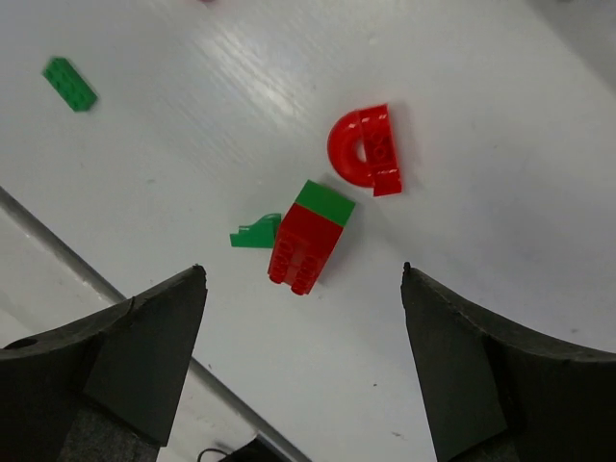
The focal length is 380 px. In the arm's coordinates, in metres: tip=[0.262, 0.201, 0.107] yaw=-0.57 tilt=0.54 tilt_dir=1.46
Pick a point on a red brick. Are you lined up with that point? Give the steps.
Red brick: at (306, 242)
Where the gripper would land: (340, 215)
Gap right in the picture ≈ -0.014 m
Gap up in the picture ≈ -0.010 m
Picture right, in the arm's axes = (cos(yaw), sin(yaw)) = (cos(-0.57), sin(-0.57)) = (0.842, -0.540)
Picture up, in the arm's axes = (-sin(yaw), cos(yaw)) = (0.540, 0.842)
Move = gap right × picture right + gap up × picture up = -0.014 × (0.842, -0.540) + (-0.010) × (0.540, 0.842) = (-0.017, -0.001) m
New position = tip + move = (0.262, 0.201) + (-0.017, -0.001) = (0.245, 0.200) m
Length of the move = √((-0.017)² + (-0.001)²) = 0.017 m
Lined up (within 0.02 m)? 0.017 < 0.02, so yes
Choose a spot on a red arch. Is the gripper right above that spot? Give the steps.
Red arch: at (364, 149)
Where the gripper would land: (340, 215)
Gap right in the picture ≈ 0.009 m
Gap up in the picture ≈ 0.033 m
Picture right, in the arm's axes = (cos(yaw), sin(yaw)) = (cos(-0.57), sin(-0.57)) = (0.842, -0.540)
Picture up, in the arm's axes = (-sin(yaw), cos(yaw)) = (0.540, 0.842)
Move = gap right × picture right + gap up × picture up = 0.009 × (0.842, -0.540) + 0.033 × (0.540, 0.842) = (0.025, 0.023) m
New position = tip + move = (0.262, 0.201) + (0.025, 0.023) = (0.287, 0.224) m
Length of the move = √(0.025² + 0.023²) = 0.034 m
Lined up (within 0.02 m)? 0.034 ≥ 0.02, so no
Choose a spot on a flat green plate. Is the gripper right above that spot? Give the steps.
Flat green plate: at (69, 84)
Where the gripper would land: (340, 215)
Gap right in the picture ≈ -0.185 m
Gap up in the picture ≈ 0.069 m
Picture right, in the arm's axes = (cos(yaw), sin(yaw)) = (cos(-0.57), sin(-0.57)) = (0.842, -0.540)
Picture up, in the arm's axes = (-sin(yaw), cos(yaw)) = (0.540, 0.842)
Move = gap right × picture right + gap up × picture up = -0.185 × (0.842, -0.540) + 0.069 × (0.540, 0.842) = (-0.119, 0.158) m
New position = tip + move = (0.262, 0.201) + (-0.119, 0.158) = (0.143, 0.359) m
Length of the move = √((-0.119)² + 0.158²) = 0.198 m
Lined up (within 0.02 m)? 0.198 ≥ 0.02, so no
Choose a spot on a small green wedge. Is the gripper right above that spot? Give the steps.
Small green wedge: at (255, 234)
Where the gripper would land: (340, 215)
Gap right in the picture ≈ -0.059 m
Gap up in the picture ≈ -0.023 m
Picture right, in the arm's axes = (cos(yaw), sin(yaw)) = (cos(-0.57), sin(-0.57)) = (0.842, -0.540)
Picture up, in the arm's axes = (-sin(yaw), cos(yaw)) = (0.540, 0.842)
Move = gap right × picture right + gap up × picture up = -0.059 × (0.842, -0.540) + (-0.023) × (0.540, 0.842) = (-0.062, 0.012) m
New position = tip + move = (0.262, 0.201) + (-0.062, 0.012) = (0.200, 0.213) m
Length of the move = √((-0.062)² + 0.012²) = 0.063 m
Lined up (within 0.02 m)? 0.063 ≥ 0.02, so no
